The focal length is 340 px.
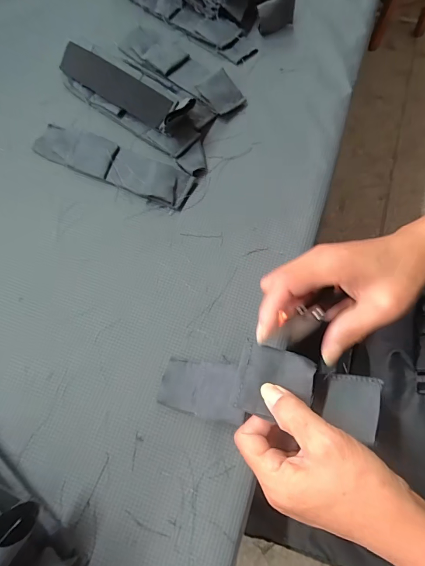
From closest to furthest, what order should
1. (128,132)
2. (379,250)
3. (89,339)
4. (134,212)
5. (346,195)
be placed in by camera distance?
(379,250), (89,339), (134,212), (128,132), (346,195)

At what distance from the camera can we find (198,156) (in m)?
0.400

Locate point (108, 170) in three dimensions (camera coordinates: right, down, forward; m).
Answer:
(-0.124, -0.134, 0.400)

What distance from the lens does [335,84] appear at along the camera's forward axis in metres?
0.453

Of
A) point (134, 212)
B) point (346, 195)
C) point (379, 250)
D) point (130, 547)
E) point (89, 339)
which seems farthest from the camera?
point (346, 195)

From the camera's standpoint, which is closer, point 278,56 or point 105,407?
point 105,407

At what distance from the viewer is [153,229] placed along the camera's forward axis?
1.244 ft

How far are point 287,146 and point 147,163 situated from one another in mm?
174

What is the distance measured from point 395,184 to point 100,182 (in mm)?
1275

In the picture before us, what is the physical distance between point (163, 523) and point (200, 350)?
14.6 cm

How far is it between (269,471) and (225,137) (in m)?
0.362

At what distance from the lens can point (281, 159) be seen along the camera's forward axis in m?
0.413

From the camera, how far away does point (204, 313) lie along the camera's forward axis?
0.342 m

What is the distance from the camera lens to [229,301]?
34.5 cm

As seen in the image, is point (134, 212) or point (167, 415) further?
point (134, 212)

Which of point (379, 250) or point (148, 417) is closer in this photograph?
point (379, 250)

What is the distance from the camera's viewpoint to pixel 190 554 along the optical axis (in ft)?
0.894

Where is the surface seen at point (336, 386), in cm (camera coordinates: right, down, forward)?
(8.8, 7.3, 23.9)

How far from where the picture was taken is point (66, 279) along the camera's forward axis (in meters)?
0.358

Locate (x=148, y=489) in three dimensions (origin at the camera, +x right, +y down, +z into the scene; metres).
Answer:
(-0.054, 0.177, 0.288)

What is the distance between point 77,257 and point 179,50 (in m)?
0.331

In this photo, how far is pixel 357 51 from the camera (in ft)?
1.533

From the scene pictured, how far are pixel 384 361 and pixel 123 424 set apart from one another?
0.236 meters
